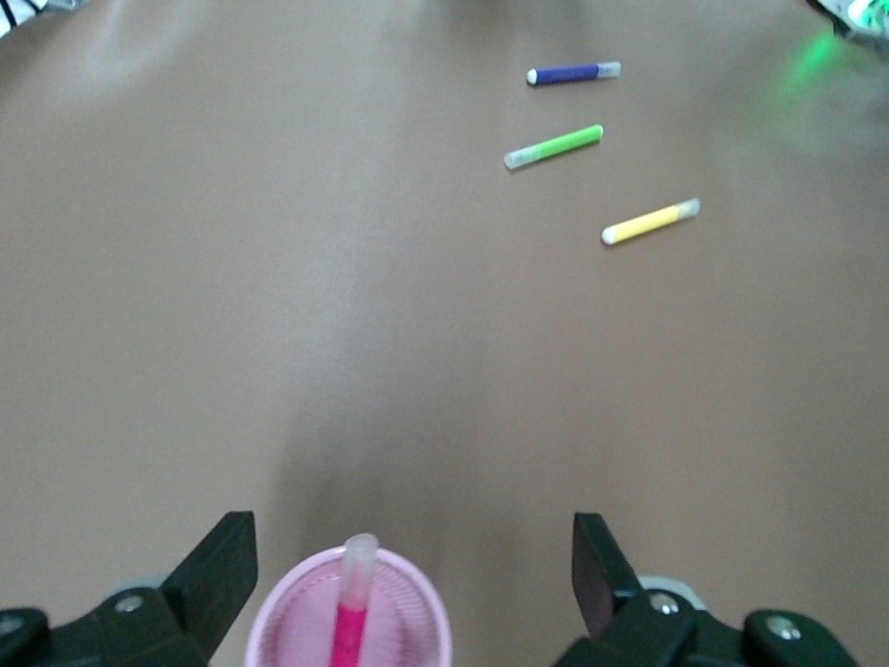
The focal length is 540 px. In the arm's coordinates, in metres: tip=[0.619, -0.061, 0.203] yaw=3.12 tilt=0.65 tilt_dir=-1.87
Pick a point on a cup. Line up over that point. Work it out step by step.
Cup: pixel (418, 627)
Spot straight below the gripper: (372, 600)
Error right in the image: about 0.023 m
Error up in the image: about -0.017 m
Image right, in the arm's axes = (cos(yaw), sin(yaw)) = (cos(3.12), sin(3.12)) = (-1.000, 0.022)
Image up, in the arm's axes = (-sin(yaw), cos(yaw)) = (-0.022, -1.000)
Move = error right * image right + error up * image up = 0.023 * (-1.000, 0.022) + (-0.017) * (-0.022, -1.000) = (-0.023, 0.018) m
Target = tip + move = (0.619, -0.061) + (-0.023, 0.018) = (0.596, -0.043) m
Distance to move = sqrt((-0.023)^2 + 0.018^2) = 0.029 m
Lined up already (within 0.02 m)? 0.029 >= 0.02, so no
